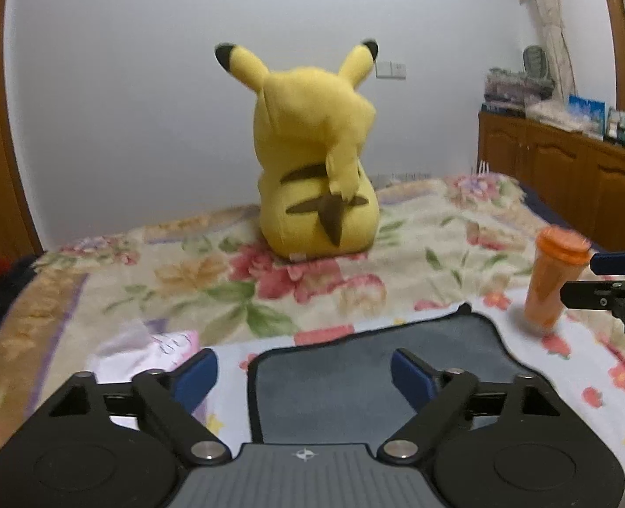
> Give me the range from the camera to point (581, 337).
33.8 cm
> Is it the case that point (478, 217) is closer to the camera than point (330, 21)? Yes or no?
Yes
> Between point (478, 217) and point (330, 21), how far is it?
117.6 cm
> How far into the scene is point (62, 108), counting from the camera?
109.2 cm
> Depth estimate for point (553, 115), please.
112.1 cm
